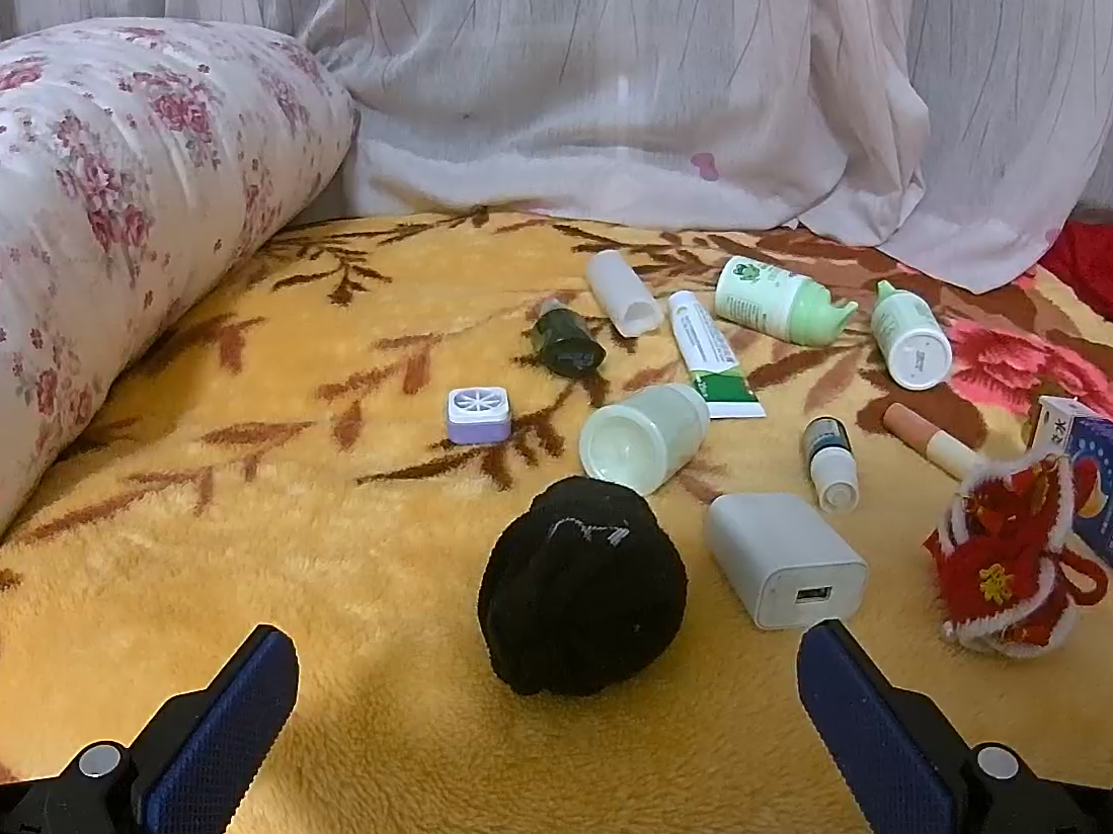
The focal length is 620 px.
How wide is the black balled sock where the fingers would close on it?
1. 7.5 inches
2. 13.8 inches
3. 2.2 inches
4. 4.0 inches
3
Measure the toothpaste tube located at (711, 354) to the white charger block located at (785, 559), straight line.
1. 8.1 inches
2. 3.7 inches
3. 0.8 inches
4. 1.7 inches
1
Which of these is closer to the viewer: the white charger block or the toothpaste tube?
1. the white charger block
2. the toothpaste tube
1
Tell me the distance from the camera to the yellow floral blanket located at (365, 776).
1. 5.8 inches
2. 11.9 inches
1
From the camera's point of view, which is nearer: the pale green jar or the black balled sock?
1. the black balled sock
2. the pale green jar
1
